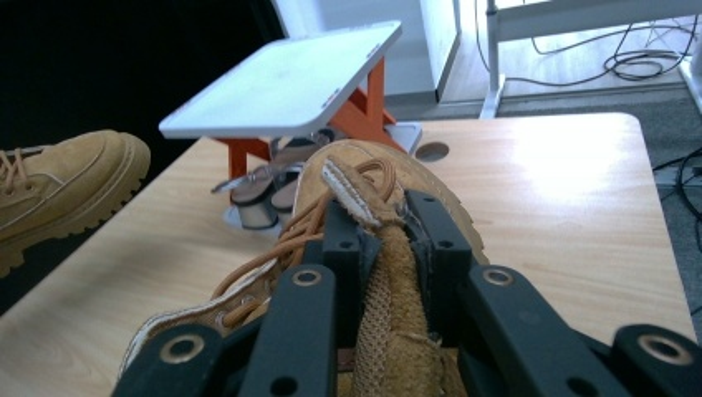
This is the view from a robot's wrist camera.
| the spot at pixel (621, 75) depth value (metres) | 1.60 |
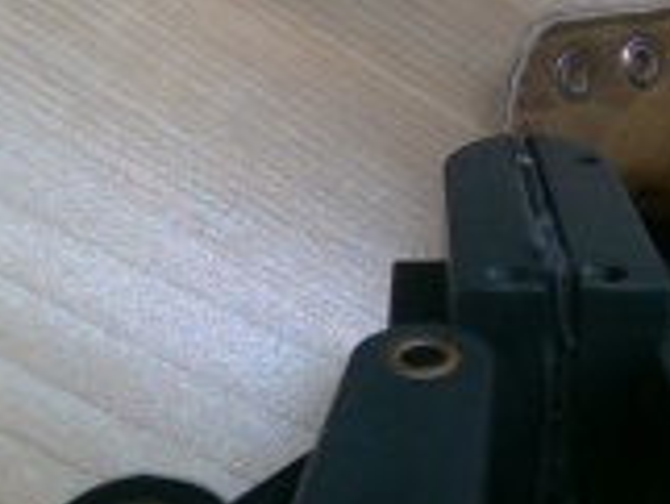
| the spot at pixel (588, 297) depth value (metres) | 0.08 |
